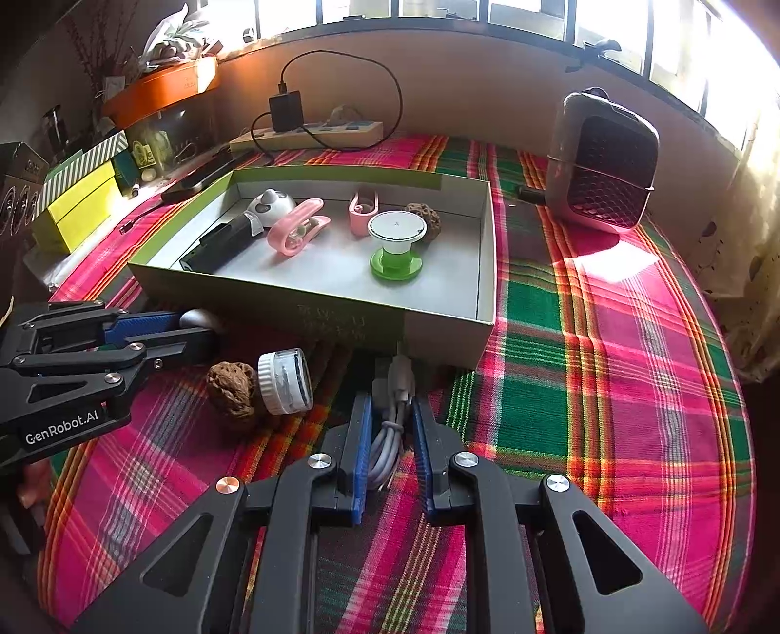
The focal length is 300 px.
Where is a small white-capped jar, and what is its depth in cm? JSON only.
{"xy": [285, 383], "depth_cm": 11.1}
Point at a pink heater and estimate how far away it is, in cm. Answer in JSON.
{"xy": [602, 168], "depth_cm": 18.5}
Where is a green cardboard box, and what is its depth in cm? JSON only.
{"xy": [439, 337], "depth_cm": 12.9}
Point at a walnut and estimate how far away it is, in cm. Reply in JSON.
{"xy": [233, 388], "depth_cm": 10.6}
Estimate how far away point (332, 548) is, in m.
0.09
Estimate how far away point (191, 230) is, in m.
0.21
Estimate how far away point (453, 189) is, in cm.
21.5
